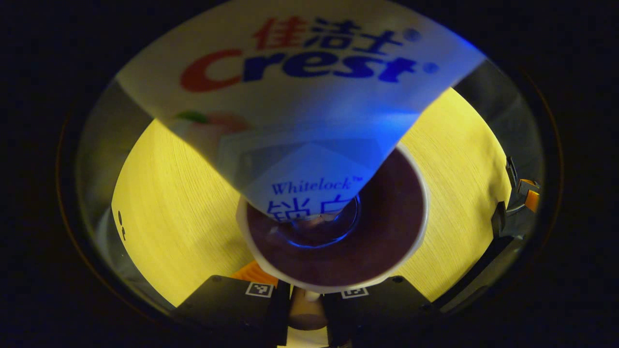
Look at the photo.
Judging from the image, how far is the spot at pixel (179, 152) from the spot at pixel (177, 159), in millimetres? 14
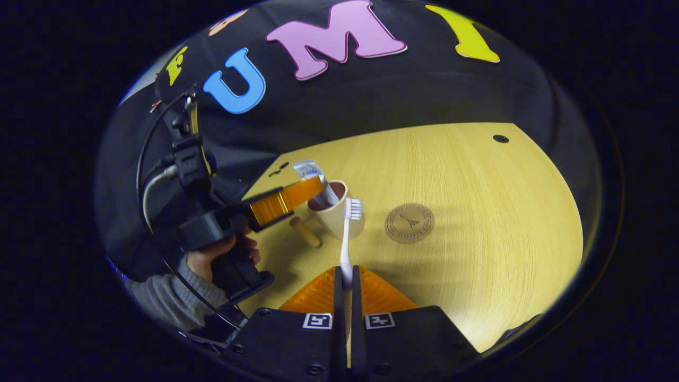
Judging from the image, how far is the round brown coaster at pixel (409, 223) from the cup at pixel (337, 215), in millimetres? 131
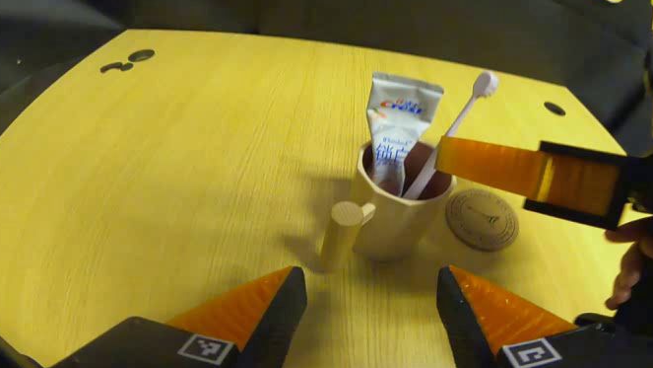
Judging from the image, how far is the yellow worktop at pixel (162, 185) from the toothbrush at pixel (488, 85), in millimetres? 317
